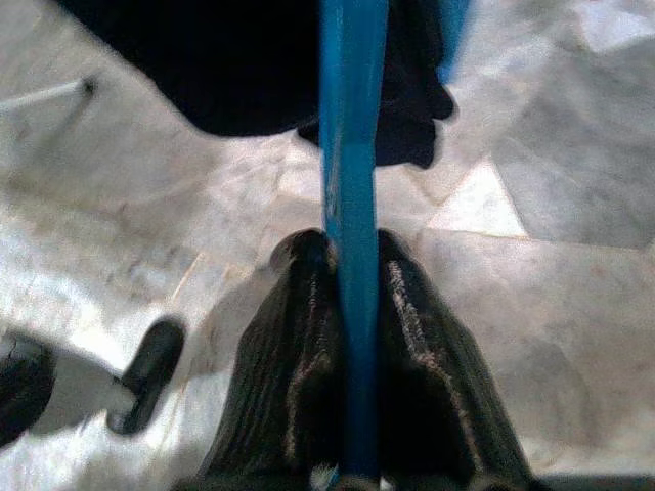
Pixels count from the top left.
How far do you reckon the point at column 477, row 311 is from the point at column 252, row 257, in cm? About 39.3 centimetres, straight-line.
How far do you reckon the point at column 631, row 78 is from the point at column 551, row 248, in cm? About 40.5 centimetres, straight-line.
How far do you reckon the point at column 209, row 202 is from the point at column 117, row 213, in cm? About 18.1 centimetres, straight-line.
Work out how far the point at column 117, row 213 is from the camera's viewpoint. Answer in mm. 790 millimetres or so.
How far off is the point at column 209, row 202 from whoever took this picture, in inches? Roughly 30.5 inches.
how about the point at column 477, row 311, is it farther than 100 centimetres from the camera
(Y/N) N
